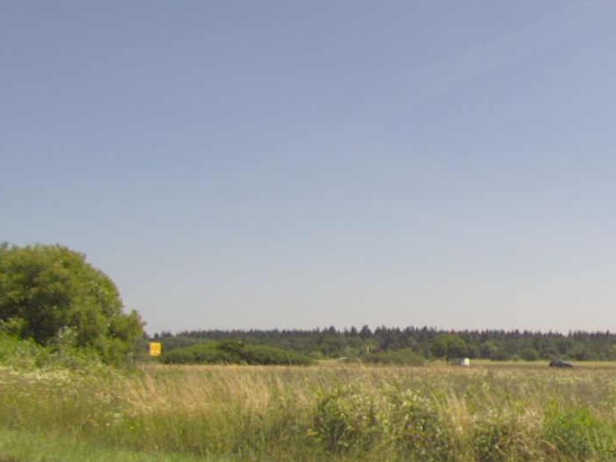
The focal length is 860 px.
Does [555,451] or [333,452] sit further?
[333,452]

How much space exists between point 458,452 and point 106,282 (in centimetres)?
2976

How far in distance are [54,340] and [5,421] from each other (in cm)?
1755

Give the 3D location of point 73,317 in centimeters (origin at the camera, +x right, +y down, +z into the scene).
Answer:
(-895, 338, 3595)

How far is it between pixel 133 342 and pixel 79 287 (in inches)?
127

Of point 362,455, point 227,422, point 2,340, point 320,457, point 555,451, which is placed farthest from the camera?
point 2,340

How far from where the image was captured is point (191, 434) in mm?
13240

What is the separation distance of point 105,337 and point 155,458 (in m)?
24.1

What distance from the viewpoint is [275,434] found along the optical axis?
11.9 meters

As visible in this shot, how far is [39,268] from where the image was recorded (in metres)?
35.7

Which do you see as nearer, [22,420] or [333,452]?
[333,452]

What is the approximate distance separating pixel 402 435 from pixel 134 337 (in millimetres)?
27593

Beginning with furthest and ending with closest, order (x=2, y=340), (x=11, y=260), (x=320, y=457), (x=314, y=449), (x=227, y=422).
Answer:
(x=11, y=260)
(x=2, y=340)
(x=227, y=422)
(x=314, y=449)
(x=320, y=457)

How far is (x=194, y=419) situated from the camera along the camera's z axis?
14.0 meters

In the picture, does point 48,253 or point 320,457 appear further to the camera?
point 48,253

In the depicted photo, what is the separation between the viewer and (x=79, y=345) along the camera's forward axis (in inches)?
1403

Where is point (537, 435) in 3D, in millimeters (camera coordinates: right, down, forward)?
(2696, 2337, 9806)

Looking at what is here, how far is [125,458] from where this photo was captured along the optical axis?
12596 mm

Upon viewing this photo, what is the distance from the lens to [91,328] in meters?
36.6

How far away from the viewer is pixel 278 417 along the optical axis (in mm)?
12228

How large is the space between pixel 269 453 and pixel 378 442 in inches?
67.9

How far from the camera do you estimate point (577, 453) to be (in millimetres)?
9394

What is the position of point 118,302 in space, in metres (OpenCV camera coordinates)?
(-7.86, 3.02, 38.92)
